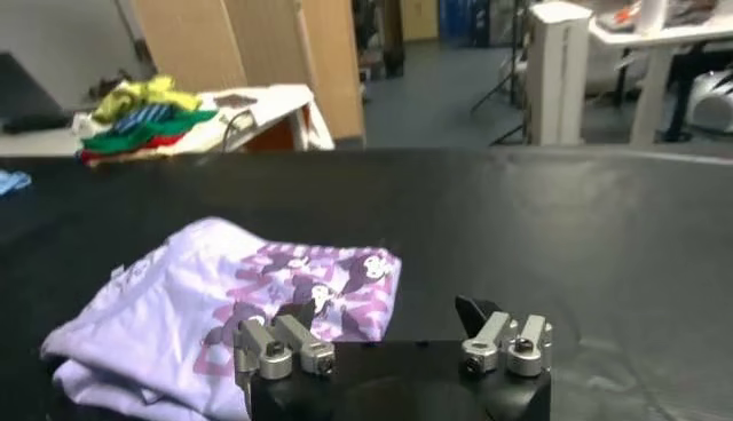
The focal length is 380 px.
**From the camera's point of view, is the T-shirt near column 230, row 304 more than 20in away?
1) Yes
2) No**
2)

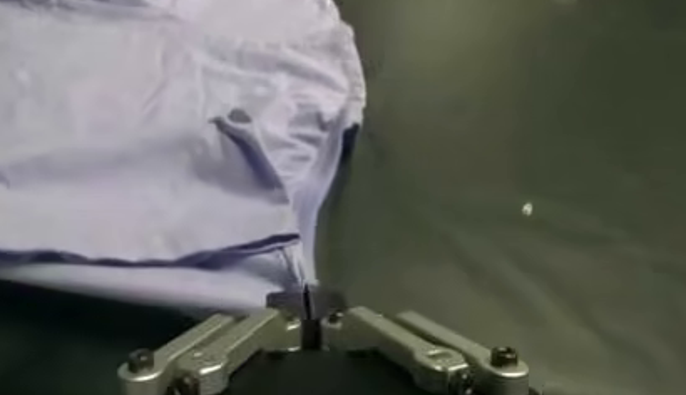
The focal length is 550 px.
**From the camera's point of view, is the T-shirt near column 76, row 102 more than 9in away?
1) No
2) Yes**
2)

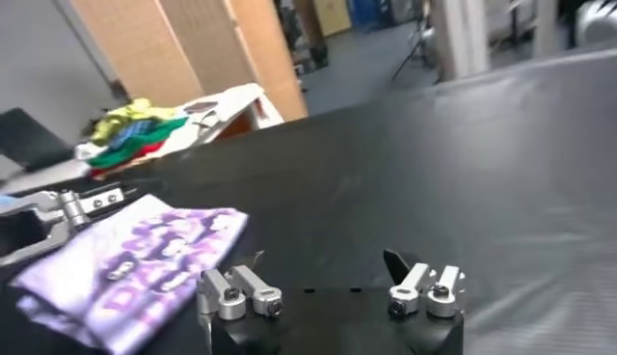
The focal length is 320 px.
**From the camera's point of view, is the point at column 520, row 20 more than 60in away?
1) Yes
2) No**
1)

